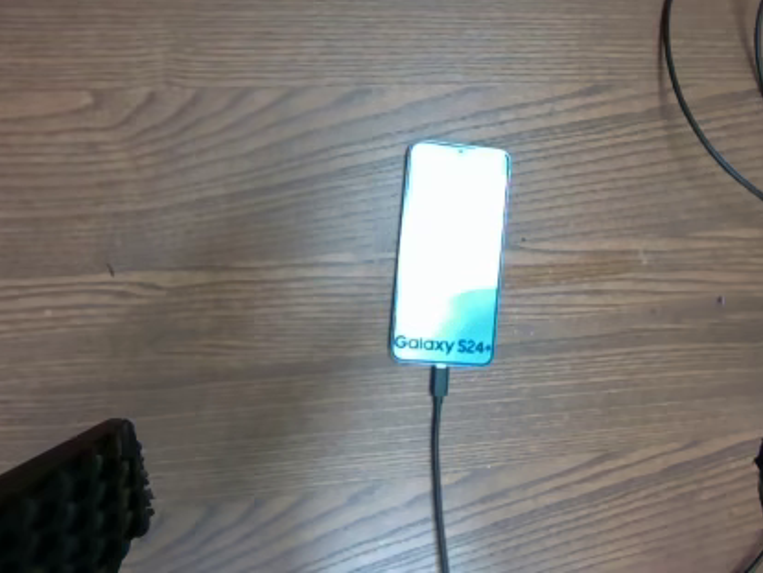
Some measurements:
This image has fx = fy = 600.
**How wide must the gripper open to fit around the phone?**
3.0 inches

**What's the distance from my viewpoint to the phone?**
17.1 inches

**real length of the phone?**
6.2 inches

